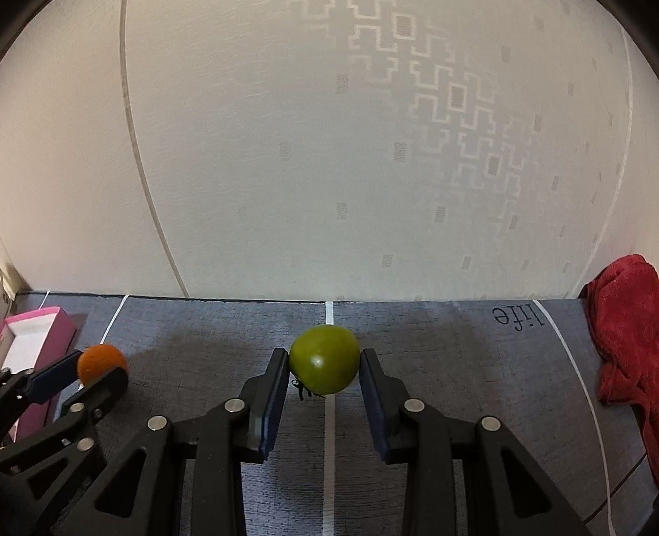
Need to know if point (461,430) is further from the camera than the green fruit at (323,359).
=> no
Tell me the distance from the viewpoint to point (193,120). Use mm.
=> roughly 133 mm
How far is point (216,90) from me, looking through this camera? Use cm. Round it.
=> roughly 12 cm
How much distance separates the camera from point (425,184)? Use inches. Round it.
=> roughly 6 in
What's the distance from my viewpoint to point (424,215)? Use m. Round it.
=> roughly 0.18 m
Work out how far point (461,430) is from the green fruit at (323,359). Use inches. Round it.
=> roughly 2 in
